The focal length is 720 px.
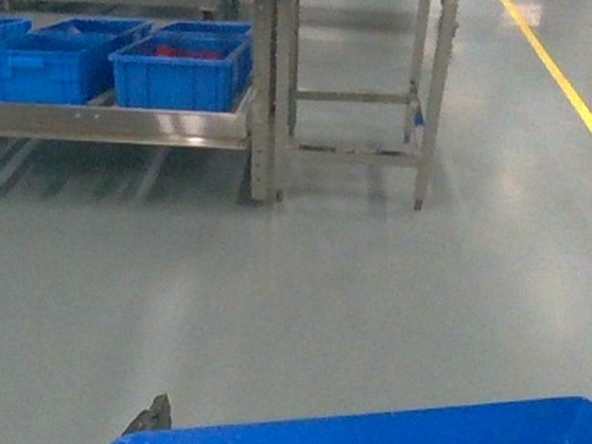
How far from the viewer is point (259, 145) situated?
7.486 feet

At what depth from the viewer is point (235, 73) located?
2.167 meters

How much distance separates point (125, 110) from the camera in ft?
6.912

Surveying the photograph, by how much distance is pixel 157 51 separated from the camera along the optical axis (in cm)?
246.7

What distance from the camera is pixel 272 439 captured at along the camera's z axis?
0.206 ft

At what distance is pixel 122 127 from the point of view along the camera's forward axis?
212.7 cm

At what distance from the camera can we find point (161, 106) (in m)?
2.121
